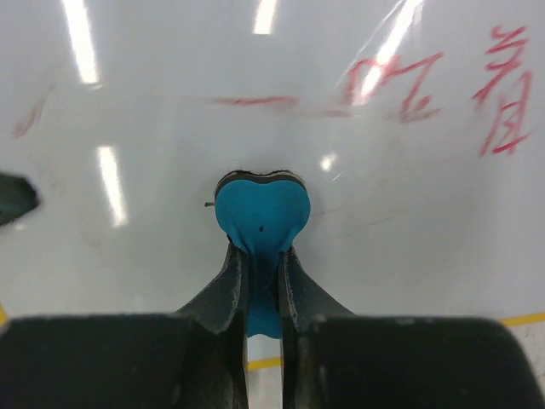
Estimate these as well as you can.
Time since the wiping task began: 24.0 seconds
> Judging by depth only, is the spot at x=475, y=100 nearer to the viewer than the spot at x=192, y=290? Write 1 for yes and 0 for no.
1
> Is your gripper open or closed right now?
Closed, or nearly closed
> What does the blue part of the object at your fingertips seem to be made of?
Plastic or rubber
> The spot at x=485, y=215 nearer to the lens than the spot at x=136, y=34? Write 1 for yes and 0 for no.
0
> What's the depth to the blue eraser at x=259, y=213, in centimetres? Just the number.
12.6
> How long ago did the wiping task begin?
The wiping task began 24.0 seconds ago.
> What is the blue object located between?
Your gripper's fingers
